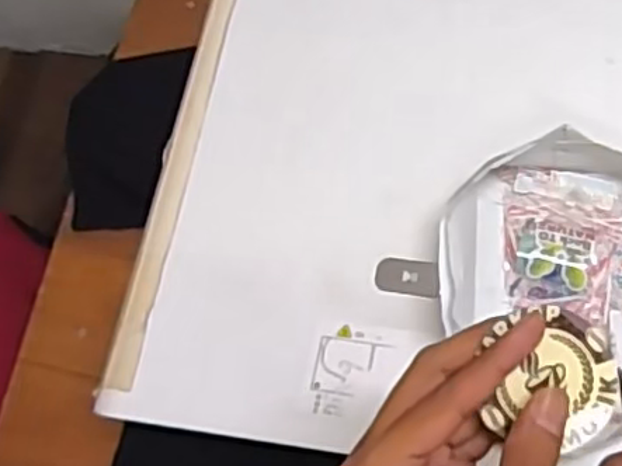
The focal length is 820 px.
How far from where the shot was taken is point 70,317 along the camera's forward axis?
2.642 feet

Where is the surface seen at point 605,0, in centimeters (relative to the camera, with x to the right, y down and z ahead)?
(22.4, -17.9, 59.4)

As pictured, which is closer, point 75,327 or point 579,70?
point 579,70

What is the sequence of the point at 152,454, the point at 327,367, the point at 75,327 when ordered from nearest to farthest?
the point at 327,367 < the point at 152,454 < the point at 75,327

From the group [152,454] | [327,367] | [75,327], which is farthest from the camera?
[75,327]

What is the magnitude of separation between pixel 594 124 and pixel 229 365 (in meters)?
0.306

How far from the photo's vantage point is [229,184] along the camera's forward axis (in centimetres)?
62.2

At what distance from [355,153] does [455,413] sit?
1.036ft

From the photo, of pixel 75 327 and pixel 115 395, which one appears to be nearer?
pixel 115 395

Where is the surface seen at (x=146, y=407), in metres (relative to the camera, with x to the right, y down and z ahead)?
(-0.105, 0.116, 0.599)

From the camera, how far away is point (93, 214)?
82.8 centimetres

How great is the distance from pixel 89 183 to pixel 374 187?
0.337m

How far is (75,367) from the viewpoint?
2.604ft

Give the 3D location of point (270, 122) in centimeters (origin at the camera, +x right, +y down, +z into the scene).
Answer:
(-2.8, -8.2, 62.6)

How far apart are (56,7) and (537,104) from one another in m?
1.499

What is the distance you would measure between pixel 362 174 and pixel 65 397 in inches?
14.02

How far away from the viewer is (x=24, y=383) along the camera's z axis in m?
0.784

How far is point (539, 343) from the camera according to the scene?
32.5 cm

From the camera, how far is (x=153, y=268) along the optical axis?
62.6 centimetres

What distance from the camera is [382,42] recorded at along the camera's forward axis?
631mm

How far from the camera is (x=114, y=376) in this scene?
61.1cm

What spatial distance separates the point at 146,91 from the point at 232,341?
34.3 centimetres
